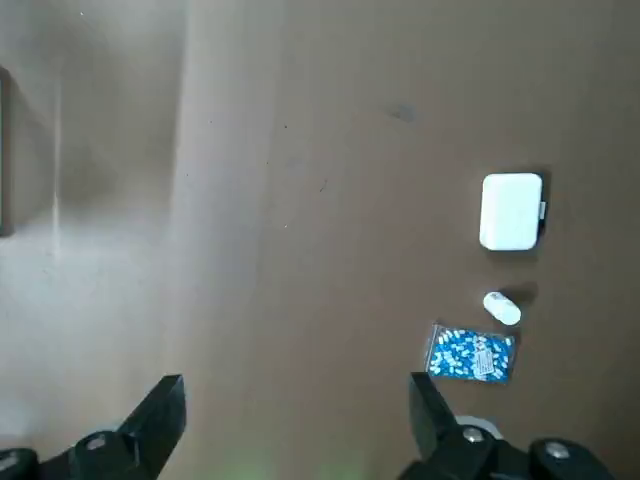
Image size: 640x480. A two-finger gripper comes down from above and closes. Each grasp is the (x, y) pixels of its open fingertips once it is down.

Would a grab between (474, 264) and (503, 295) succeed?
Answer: No

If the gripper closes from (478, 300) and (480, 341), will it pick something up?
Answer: No

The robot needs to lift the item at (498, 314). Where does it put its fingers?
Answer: [[488, 320], [512, 294]]

